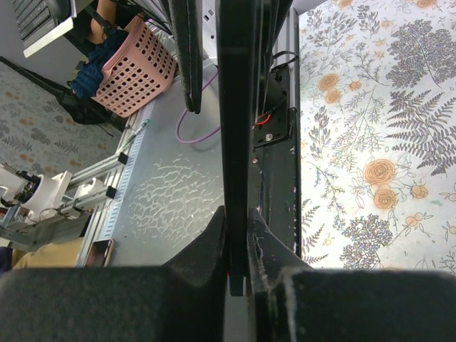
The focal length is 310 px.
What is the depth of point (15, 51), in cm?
192.7
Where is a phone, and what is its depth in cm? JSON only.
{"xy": [100, 251], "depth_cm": 68.3}
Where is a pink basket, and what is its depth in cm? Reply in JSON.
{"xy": [138, 70], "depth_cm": 85.4}
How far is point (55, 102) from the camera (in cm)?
208.5
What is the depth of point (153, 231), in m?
0.63
